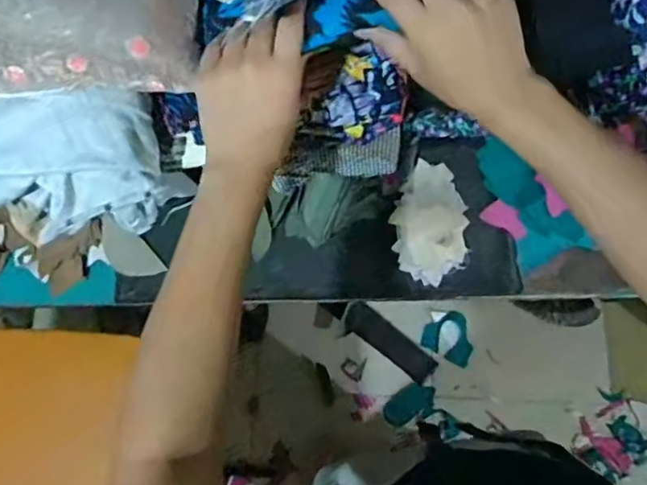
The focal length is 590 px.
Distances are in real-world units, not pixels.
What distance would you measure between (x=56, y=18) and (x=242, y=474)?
1.154 meters

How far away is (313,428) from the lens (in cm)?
137.2

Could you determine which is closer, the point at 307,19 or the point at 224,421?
the point at 307,19

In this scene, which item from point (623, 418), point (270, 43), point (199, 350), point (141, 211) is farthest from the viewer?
point (623, 418)

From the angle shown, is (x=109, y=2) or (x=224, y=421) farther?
(x=224, y=421)

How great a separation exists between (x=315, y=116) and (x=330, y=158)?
3.09 inches

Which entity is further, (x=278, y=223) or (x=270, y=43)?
(x=278, y=223)

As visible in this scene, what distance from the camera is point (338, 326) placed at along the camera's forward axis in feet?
4.592

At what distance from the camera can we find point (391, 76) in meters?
0.481

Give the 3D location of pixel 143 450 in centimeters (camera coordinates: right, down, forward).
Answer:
(-9.9, 11.4, 32.2)

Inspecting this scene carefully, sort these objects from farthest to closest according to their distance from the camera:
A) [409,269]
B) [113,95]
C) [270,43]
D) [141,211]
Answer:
[409,269]
[141,211]
[113,95]
[270,43]

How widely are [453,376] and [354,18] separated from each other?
1.119 metres

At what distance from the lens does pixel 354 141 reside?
538 millimetres

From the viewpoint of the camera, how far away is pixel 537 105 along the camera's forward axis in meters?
0.379

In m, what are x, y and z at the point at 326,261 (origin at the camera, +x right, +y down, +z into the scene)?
(0.004, 0.026, 0.794)

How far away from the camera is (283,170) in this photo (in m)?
0.550

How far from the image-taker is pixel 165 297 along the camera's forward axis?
0.369 m

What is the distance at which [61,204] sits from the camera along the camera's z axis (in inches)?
20.19

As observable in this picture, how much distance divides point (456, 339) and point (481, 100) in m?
1.072

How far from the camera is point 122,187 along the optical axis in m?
0.518

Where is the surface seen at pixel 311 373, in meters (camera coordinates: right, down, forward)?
(-0.030, 0.314, 1.397)

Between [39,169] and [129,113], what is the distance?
3.44 inches

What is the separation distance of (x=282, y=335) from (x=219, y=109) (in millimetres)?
1065
